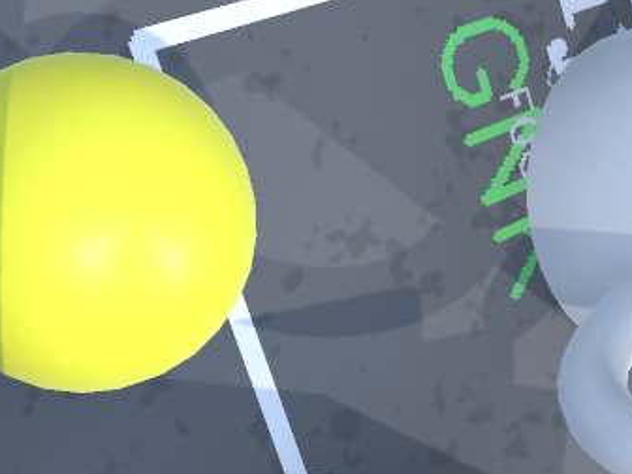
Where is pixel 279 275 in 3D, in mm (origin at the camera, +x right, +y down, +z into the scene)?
(-6, 6, 131)

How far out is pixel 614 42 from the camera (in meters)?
0.155

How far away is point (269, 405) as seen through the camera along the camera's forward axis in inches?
5.10

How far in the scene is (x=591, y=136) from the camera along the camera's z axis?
0.143 meters

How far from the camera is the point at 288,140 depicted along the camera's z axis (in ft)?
0.434

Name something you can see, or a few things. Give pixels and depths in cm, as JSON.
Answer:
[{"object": "ball", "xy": [81, 221], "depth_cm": 7.8}]

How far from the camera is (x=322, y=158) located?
13.5cm

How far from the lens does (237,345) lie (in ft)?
0.417

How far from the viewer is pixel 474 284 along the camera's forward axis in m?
0.149

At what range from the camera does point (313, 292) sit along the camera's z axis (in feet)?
0.439
